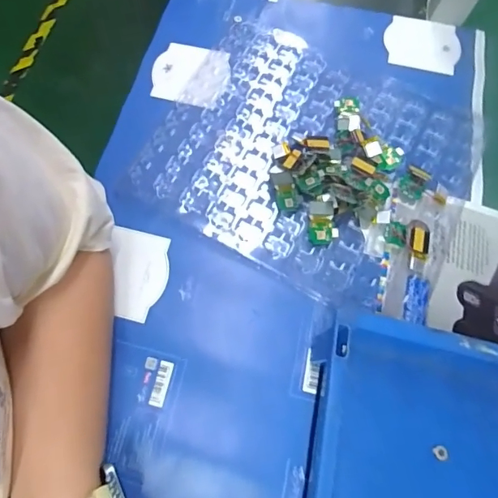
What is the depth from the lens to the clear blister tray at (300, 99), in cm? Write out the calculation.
Opposite edges: (203, 60), (468, 196)
Actual span parallel to the image plane ≈ 28.6 cm
Span in the image = √((468 - 203)² + (196 - 60)²) = 298 px
Focal length ≈ 460 px
Distance = focal length · actual span / span in the image = 460 · 28.6 / 298 = 44.1 cm
